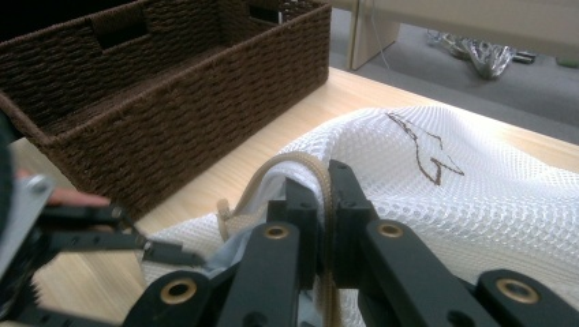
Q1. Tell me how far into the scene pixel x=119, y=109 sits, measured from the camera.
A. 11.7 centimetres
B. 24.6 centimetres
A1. B.

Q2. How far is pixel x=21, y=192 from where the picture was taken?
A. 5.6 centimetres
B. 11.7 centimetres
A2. B.

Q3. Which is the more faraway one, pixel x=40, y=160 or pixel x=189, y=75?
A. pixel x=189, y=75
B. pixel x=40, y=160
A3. B.

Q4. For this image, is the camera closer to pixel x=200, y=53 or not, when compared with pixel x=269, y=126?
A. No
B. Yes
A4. A.

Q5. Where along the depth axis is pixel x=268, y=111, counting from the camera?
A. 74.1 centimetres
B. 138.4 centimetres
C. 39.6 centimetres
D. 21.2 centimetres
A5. C.

